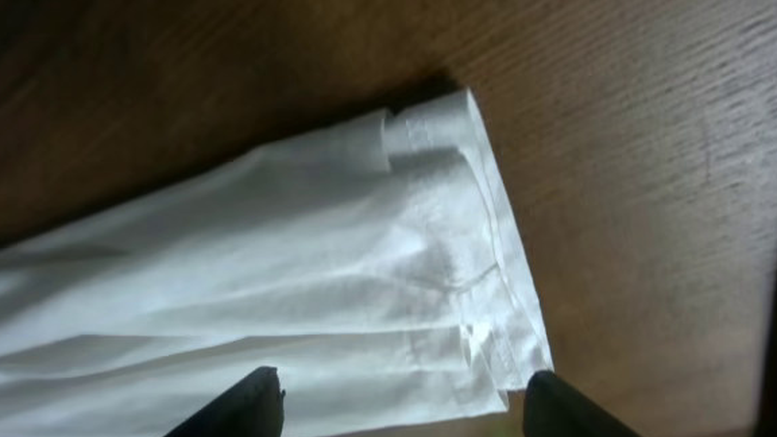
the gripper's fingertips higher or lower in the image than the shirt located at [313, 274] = lower
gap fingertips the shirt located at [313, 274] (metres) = 0.07
